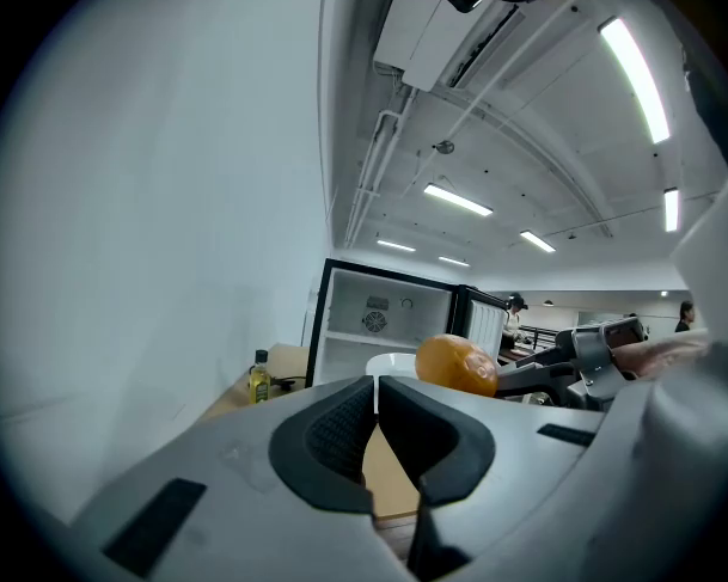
Measured in 3D, the distance from point [381, 442] to point [347, 285] is 52 centimeters.
The range from the camera to point [361, 129] is 192 centimeters.
The distance separating point [251, 359] and point [423, 246] is roughly 518 centimeters.
distance from point [361, 129] to point [362, 245] is roughly 324 centimeters
Of point [426, 207] and point [423, 246], the more distant from the viewpoint is point [423, 246].
